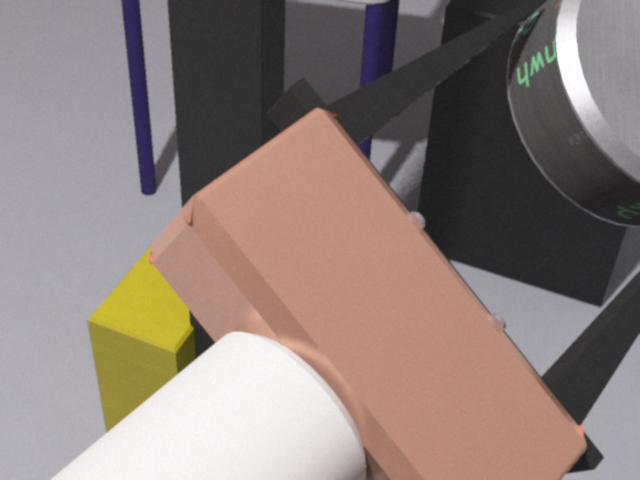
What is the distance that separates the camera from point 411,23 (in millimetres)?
2275

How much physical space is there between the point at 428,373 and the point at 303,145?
6.4 centimetres

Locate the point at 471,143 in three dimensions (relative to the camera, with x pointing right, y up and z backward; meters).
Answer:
(0.232, 0.148, -1.520)

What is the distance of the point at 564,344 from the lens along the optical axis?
155.6cm

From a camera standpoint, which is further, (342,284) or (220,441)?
(342,284)

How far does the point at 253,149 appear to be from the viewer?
36.51 inches

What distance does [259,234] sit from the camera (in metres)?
0.23

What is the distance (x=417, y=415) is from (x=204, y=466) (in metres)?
0.06

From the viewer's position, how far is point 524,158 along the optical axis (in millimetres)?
1498

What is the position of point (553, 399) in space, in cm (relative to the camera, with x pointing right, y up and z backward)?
(6.0, -4.1, -25.5)

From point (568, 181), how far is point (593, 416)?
1215 mm

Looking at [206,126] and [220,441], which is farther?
[206,126]

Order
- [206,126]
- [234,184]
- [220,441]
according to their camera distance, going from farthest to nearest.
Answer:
[206,126] > [234,184] > [220,441]

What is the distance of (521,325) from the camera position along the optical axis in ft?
5.19

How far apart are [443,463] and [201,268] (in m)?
0.07

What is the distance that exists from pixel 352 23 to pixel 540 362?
40.92 inches

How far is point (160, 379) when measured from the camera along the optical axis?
3.788 ft

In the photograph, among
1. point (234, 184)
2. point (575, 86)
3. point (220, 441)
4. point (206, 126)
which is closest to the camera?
point (220, 441)

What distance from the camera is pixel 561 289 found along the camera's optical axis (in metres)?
1.63

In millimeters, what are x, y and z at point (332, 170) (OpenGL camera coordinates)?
(3, 17, -247)

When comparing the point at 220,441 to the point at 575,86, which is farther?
the point at 575,86

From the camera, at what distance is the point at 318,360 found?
23.1 centimetres
